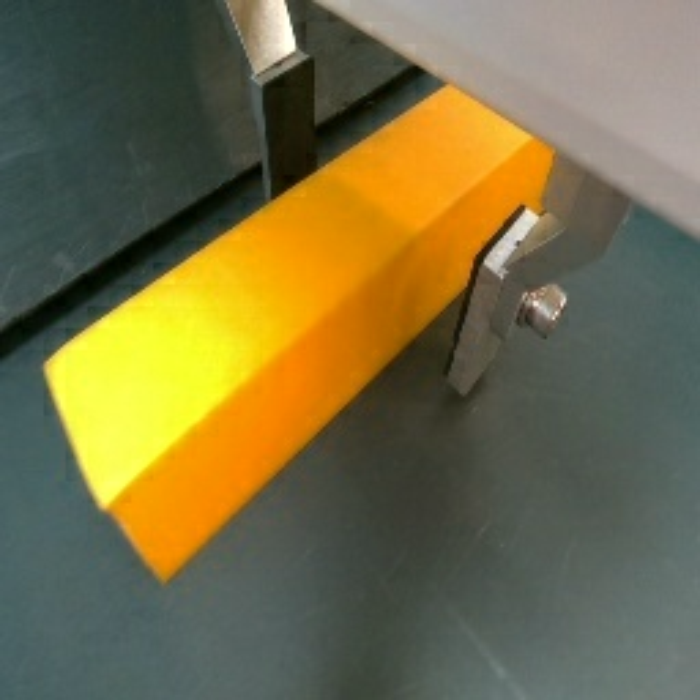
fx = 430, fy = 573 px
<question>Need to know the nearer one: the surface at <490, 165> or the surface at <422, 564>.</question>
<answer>Looks like the surface at <422, 564>.</answer>
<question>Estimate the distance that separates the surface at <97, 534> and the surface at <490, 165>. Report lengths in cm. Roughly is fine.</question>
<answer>I get 14cm.</answer>
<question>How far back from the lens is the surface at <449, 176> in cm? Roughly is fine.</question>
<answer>The camera is 13cm from the surface at <449, 176>.</answer>
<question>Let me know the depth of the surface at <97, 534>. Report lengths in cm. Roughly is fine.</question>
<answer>Close to 12cm.</answer>
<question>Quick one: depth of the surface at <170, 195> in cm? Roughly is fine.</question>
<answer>Estimated at 17cm.</answer>
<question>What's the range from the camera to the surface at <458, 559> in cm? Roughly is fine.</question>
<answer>It's roughly 11cm from the lens.</answer>
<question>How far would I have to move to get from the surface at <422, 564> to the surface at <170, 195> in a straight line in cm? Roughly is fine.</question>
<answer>Roughly 14cm in a straight line.</answer>
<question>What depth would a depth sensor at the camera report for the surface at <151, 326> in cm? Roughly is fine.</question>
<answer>10cm from the camera.</answer>
